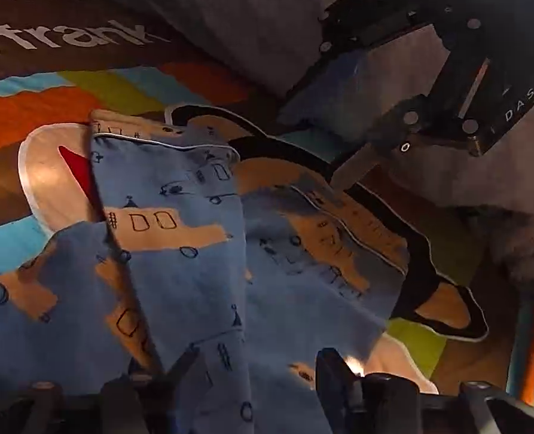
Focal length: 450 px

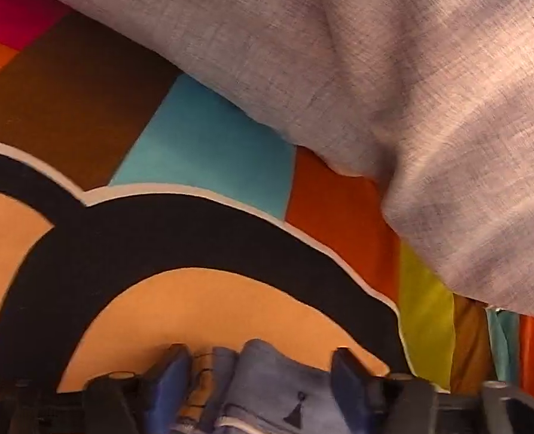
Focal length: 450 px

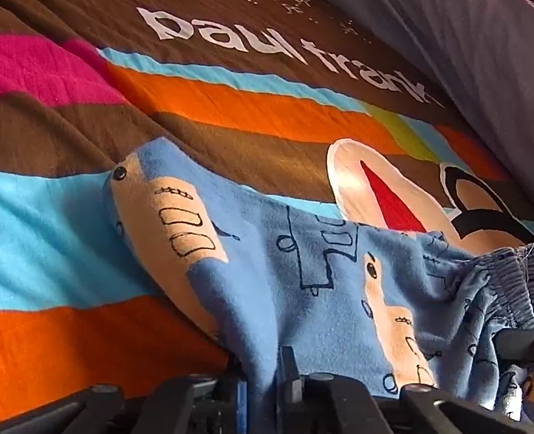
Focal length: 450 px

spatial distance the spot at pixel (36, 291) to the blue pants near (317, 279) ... 12 cm
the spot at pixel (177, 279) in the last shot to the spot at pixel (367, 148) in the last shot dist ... 27 cm
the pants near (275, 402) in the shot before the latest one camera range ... 13 cm
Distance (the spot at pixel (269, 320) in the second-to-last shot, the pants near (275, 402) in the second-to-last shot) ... 4 cm
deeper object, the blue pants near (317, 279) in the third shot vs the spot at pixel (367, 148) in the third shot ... the spot at pixel (367, 148) in the third shot
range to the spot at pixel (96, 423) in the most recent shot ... 8 cm
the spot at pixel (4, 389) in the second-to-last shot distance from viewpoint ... 9 cm
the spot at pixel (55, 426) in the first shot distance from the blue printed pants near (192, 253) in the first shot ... 18 cm
